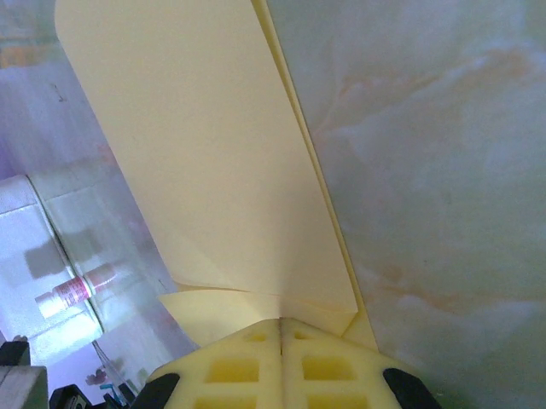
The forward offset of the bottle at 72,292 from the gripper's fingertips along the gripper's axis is 23 cm.
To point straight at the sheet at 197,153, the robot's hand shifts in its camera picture up.
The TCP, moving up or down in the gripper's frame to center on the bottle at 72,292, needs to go 18 cm down.
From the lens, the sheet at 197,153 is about 9 cm away.
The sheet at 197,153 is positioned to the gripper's left.
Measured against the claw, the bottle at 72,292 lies left.
